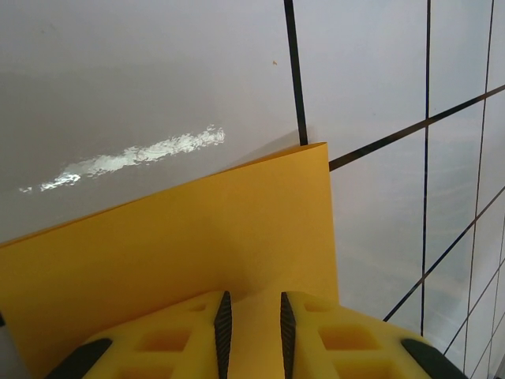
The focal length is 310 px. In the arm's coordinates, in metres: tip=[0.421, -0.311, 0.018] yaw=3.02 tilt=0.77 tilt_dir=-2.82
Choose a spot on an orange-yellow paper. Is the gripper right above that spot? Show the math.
Orange-yellow paper: at (246, 230)
Spot straight below the gripper: (243, 298)
Gap right in the image ≈ 0.000 m
Gap up in the image ≈ 0.022 m
Image right, in the arm's axes = (cos(yaw), sin(yaw)) = (cos(3.02), sin(3.02)) = (-0.993, 0.121)
Image up, in the arm's axes = (-sin(yaw), cos(yaw)) = (-0.121, -0.993)
Move = gap right * image right + gap up * image up = 0.000 * (-0.993, 0.121) + 0.022 * (-0.121, -0.993) = (-0.003, -0.022) m
Goal = tip + move = (0.421, -0.311) + (-0.003, -0.022) = (0.418, -0.333) m
Length of the move = sqrt((-0.003)^2 + (-0.022)^2) = 0.022 m
Lined up (within 0.02 m)? 0.022 >= 0.02, so no
